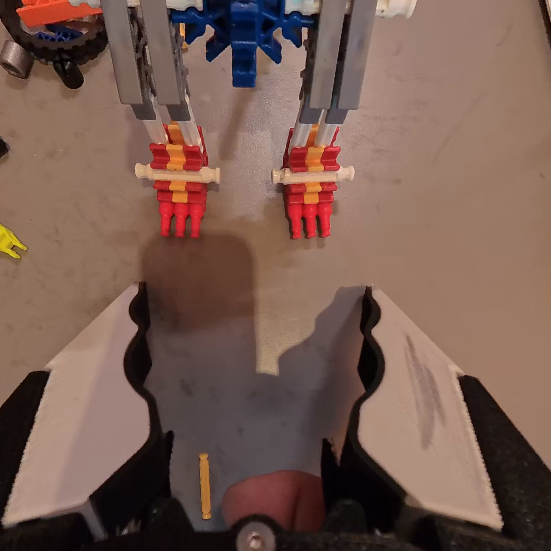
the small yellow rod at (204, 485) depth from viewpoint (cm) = 13.0
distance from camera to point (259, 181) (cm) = 16.1
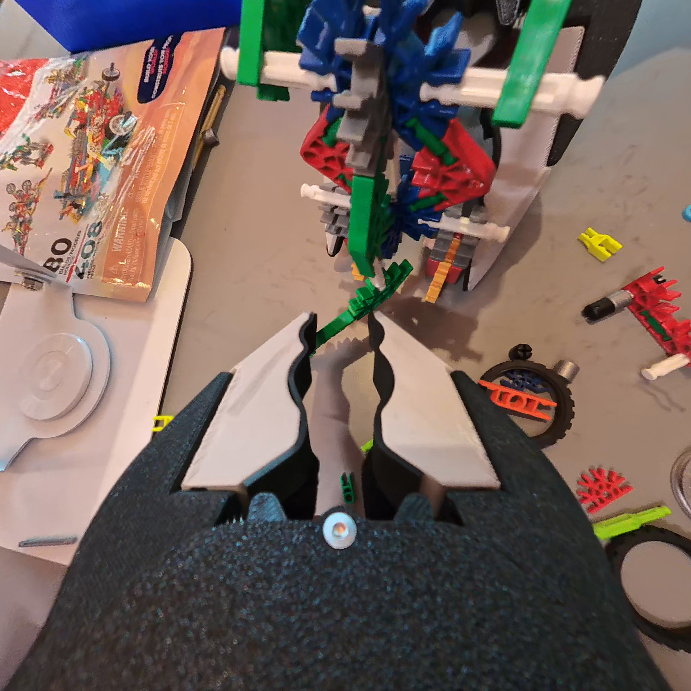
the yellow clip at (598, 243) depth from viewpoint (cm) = 16.0
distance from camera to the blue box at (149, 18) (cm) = 26.9
